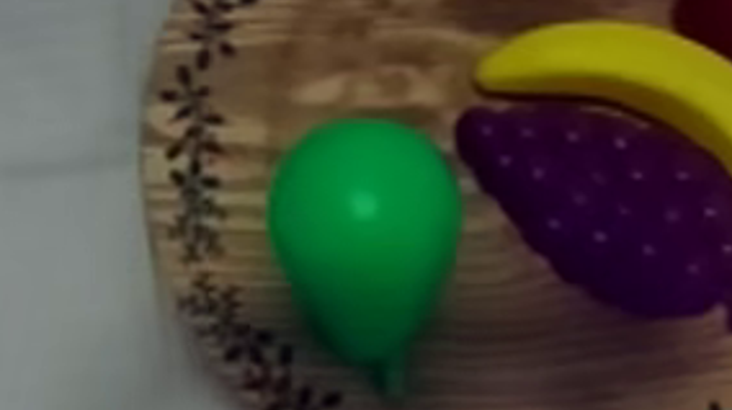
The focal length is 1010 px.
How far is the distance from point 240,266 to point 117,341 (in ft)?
0.18

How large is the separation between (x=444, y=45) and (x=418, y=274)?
0.11 m

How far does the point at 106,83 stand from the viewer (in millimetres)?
382

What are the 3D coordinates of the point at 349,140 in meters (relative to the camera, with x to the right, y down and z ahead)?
(-0.005, -0.020, 0.316)

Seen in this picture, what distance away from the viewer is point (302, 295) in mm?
327

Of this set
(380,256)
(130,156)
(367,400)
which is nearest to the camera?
(380,256)

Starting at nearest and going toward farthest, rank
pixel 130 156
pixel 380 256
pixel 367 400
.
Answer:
pixel 380 256
pixel 367 400
pixel 130 156

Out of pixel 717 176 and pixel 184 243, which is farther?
pixel 184 243

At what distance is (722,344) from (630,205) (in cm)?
7.3

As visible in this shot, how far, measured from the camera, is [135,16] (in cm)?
38.9

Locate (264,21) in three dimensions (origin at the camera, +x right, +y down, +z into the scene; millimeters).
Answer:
(-40, -70, 381)

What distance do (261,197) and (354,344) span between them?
70 millimetres

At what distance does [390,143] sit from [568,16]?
0.11 meters

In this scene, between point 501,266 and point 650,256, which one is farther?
point 501,266

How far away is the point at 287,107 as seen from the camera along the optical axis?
37.3 cm

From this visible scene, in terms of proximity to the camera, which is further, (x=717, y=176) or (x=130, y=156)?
(x=130, y=156)

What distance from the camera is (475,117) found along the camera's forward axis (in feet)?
1.12

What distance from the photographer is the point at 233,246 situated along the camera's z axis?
14.01 inches

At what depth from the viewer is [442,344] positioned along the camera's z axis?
350mm

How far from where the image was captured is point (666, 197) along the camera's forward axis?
1.032 ft

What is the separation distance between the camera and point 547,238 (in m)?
0.33

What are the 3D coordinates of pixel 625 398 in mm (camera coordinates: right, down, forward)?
(91, 68, 340)

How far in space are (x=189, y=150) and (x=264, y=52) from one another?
4.7 cm
